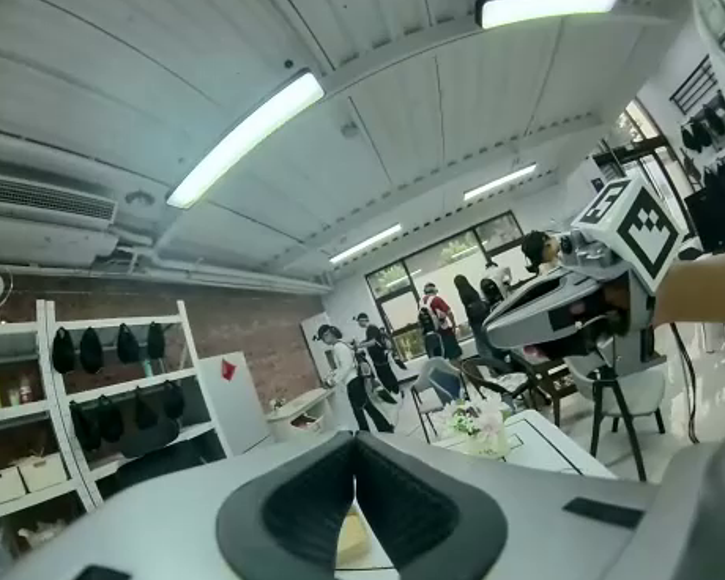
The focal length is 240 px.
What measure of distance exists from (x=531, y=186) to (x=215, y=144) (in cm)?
569.4

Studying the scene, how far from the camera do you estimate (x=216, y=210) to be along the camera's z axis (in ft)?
7.242

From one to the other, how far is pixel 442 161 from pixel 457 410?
3191 mm

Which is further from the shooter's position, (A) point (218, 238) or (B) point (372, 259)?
(B) point (372, 259)

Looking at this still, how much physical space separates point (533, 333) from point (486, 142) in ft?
11.844

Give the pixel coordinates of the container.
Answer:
[350,538]

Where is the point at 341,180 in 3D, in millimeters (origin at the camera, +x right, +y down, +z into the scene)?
(-235, -1270, 2640)

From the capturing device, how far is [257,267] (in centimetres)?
387.6

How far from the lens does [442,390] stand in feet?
4.977

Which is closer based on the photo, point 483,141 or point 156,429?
point 156,429

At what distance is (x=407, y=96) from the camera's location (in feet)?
5.900

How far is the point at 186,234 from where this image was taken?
7.511 ft

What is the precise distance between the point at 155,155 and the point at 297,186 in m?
1.401

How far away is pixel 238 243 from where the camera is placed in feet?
9.755

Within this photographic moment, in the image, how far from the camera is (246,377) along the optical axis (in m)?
2.061

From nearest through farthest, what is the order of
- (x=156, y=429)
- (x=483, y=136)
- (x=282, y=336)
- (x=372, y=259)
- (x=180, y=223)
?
(x=156, y=429), (x=180, y=223), (x=483, y=136), (x=282, y=336), (x=372, y=259)

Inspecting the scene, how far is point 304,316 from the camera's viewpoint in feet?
15.808

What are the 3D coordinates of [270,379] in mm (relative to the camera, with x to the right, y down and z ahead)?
(-1340, 1289, 3158)
